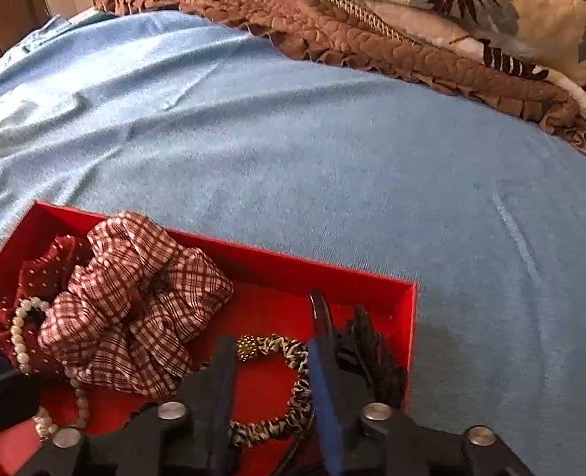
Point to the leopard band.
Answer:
(293, 406)

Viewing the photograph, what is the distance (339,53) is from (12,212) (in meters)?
0.371

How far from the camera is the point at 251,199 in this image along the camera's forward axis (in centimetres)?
23.2

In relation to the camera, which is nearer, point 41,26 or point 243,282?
point 243,282

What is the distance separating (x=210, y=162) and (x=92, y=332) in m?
0.162

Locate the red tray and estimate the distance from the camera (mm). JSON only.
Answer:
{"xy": [367, 284], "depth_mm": 165}

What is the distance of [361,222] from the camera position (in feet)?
0.733

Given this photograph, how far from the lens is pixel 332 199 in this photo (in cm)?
23.4

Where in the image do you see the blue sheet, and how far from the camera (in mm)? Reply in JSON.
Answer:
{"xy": [333, 145], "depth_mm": 269}

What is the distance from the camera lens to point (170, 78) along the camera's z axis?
330 millimetres

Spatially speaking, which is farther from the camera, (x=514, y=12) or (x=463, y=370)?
(x=514, y=12)

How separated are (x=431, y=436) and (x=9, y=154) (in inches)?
14.59

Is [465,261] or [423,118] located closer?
[465,261]

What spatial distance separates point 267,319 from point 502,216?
192 mm

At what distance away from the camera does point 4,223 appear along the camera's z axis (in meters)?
0.208

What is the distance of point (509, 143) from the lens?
291 mm

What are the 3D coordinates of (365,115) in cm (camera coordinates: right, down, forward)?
(6.7, -11.1, 29.7)

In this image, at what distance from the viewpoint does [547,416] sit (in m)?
0.146

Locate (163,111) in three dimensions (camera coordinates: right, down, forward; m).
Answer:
(-0.113, -0.114, 0.279)

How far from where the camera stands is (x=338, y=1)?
0.322 meters
